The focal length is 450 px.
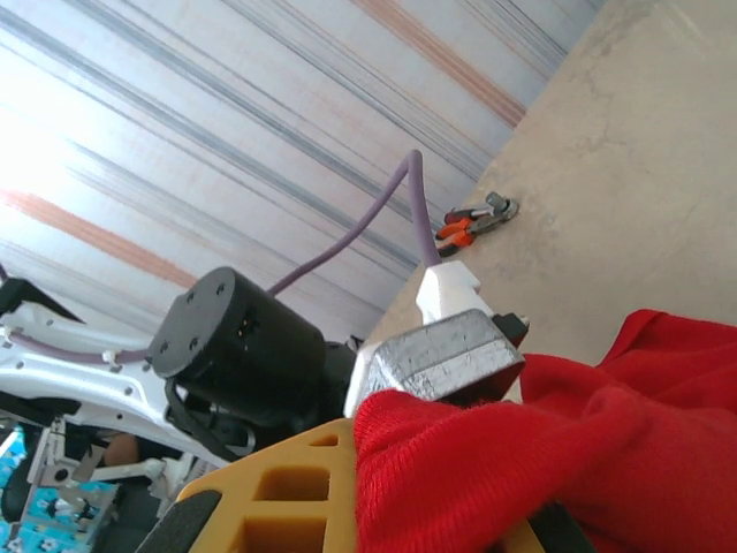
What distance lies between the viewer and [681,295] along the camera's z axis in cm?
33.0

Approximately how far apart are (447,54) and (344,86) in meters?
0.164

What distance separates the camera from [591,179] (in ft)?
1.570

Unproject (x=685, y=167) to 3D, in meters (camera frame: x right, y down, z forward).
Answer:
(0.271, -0.090, 0.381)

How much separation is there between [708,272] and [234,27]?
0.636 meters

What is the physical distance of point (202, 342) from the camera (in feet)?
0.613

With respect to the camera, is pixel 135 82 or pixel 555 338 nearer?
pixel 555 338

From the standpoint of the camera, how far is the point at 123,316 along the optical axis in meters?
0.781

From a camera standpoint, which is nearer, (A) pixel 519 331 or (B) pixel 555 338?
(A) pixel 519 331

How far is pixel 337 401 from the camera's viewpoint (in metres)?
0.223

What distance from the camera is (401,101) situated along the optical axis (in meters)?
0.705

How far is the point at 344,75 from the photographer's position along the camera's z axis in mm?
680

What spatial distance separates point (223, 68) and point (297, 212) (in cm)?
23.7

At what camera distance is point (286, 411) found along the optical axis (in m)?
0.213

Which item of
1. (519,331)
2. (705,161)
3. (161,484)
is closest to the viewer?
(519,331)

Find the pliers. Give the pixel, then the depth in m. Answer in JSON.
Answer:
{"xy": [478, 219], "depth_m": 0.614}

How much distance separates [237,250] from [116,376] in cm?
46.9

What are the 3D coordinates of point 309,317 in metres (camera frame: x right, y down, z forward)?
(-0.103, 0.079, 0.824)
